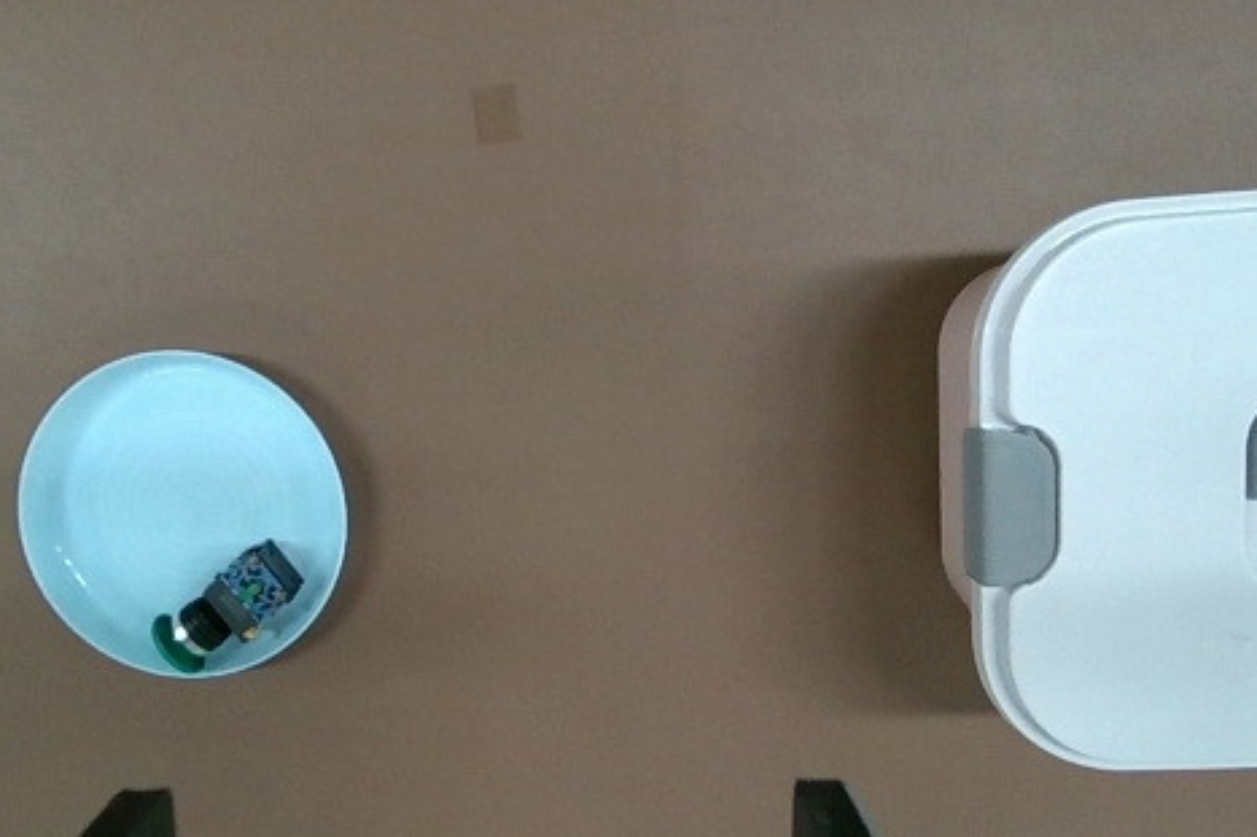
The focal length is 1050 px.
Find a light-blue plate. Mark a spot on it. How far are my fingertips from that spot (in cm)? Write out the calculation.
Where the fingertips would meet: pixel (492, 801), depth ≈ 16.4 cm
Light-blue plate: pixel (176, 461), depth ≈ 58.5 cm
Ahead = object depth − fingertip depth = 58.5 − 16.4 = 42.1 cm
Right of the fingertips ≈ -20.4 cm
Down from the fingertips ≈ -3.2 cm
Distance = √(ahead² + right² + down²) = √(42.1² + (-20.4)² + (-3.2)²) = 46.9 cm
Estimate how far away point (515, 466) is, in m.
0.579
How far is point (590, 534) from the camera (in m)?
0.582
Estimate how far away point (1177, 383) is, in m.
0.409
